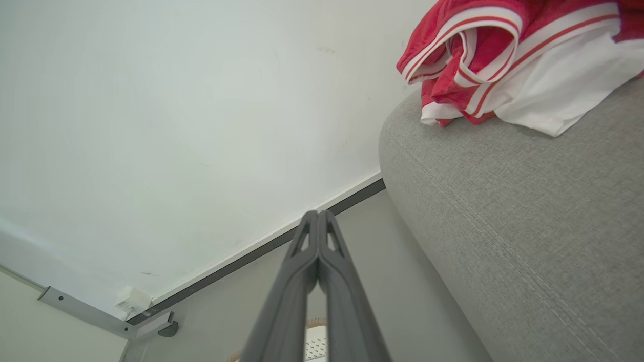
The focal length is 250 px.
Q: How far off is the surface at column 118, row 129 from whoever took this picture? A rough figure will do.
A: 61 cm
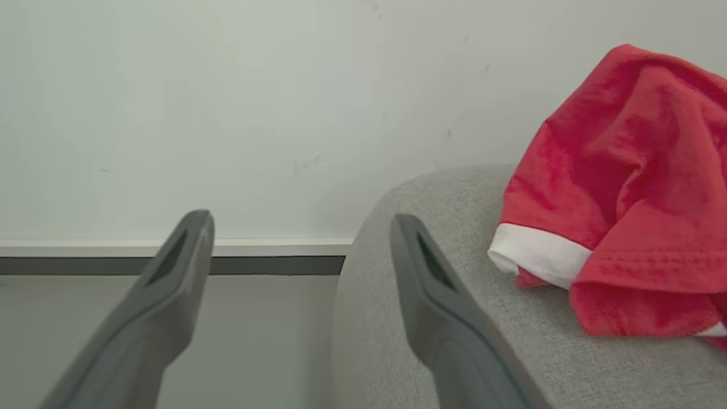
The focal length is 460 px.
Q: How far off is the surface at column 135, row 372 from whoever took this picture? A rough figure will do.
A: 7 cm
